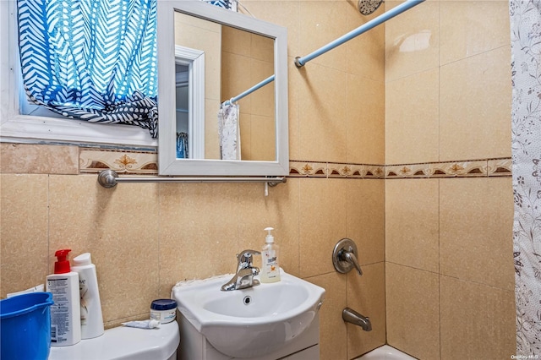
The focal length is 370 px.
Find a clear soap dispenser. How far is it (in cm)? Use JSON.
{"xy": [270, 259], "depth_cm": 122.4}
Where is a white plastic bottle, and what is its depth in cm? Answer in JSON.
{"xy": [64, 302], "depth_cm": 92.3}
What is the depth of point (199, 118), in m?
1.194
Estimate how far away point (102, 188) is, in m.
1.046
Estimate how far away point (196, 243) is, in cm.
118.9
